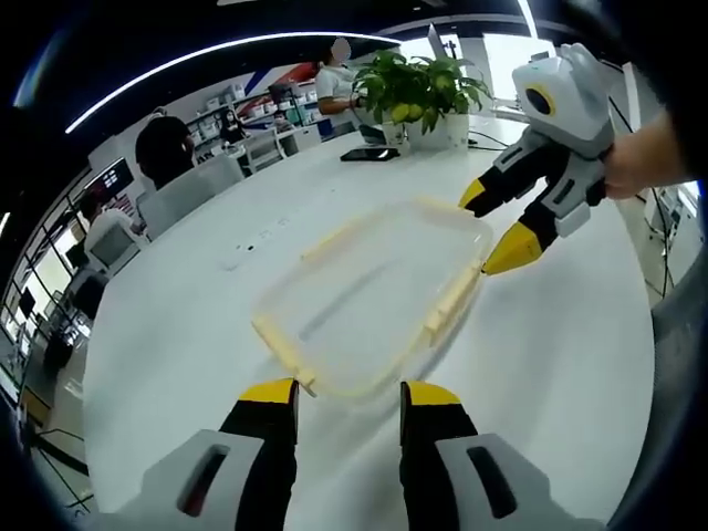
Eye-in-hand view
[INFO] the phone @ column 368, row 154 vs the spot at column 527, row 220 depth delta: 470 millimeters.
